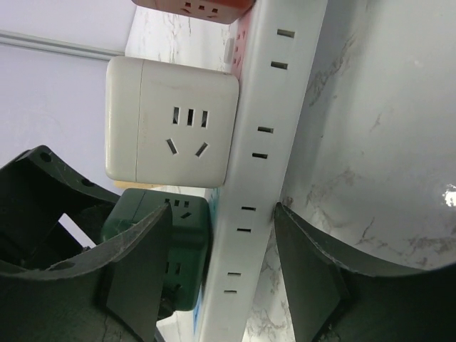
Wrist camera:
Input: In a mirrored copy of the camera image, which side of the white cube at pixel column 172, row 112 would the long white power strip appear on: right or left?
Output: Left
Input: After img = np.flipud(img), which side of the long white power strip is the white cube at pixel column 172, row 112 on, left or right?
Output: Left
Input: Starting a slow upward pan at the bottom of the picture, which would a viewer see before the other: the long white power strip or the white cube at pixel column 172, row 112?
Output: The white cube
